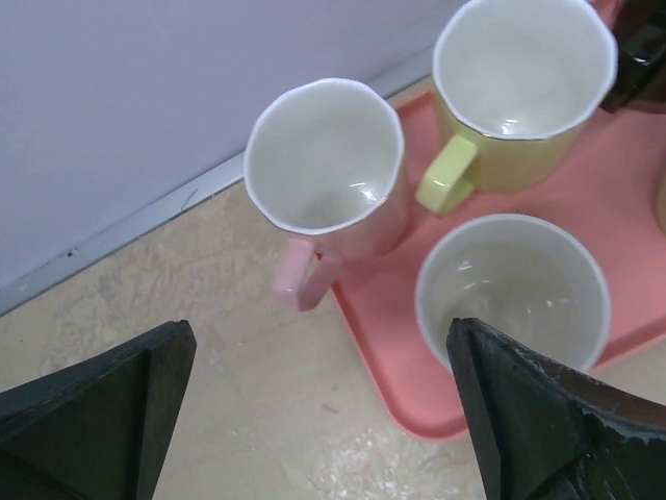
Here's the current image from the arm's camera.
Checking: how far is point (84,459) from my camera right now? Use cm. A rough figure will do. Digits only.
9
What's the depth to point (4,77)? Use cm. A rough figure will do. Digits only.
25
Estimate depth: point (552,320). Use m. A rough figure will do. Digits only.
0.24
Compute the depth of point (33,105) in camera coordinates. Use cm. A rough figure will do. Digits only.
27
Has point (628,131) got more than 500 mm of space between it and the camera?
no
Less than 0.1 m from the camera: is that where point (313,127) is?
no
